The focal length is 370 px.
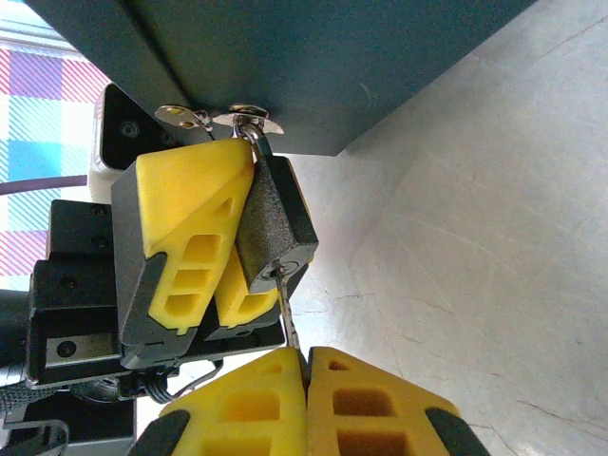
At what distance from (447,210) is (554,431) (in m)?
0.071

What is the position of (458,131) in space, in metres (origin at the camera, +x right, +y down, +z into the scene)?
(0.055, -0.034, 0.128)

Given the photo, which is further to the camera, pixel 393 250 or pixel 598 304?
pixel 393 250

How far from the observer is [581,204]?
0.092 m

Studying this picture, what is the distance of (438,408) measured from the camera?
0.063 m

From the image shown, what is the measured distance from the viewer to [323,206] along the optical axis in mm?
222

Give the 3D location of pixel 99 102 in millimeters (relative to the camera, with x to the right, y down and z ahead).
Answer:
(-92, -58, 169)

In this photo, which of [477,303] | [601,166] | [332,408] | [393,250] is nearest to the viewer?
[332,408]

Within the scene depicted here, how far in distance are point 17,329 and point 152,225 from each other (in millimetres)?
129

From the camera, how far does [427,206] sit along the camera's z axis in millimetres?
142

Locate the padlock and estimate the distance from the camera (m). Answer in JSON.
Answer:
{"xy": [276, 229], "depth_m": 0.095}

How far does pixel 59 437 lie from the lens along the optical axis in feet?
0.699

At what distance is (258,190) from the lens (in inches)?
4.01

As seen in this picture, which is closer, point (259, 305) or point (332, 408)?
point (332, 408)

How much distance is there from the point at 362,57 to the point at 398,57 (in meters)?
0.010

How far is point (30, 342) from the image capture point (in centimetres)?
12.7

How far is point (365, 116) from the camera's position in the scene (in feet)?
0.442

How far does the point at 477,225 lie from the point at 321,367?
7.5cm

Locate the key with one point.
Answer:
(290, 318)
